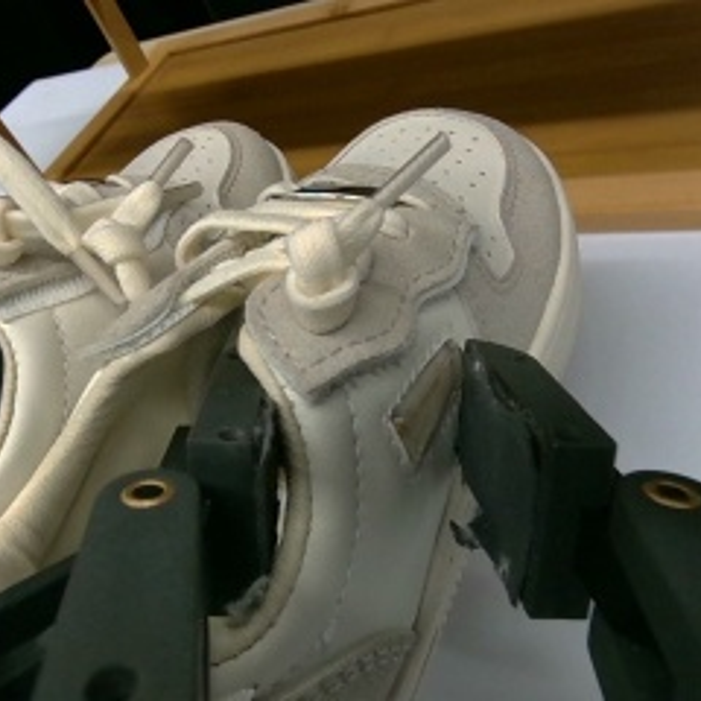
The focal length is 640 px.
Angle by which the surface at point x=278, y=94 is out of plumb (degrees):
90°
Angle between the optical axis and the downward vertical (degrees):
44°
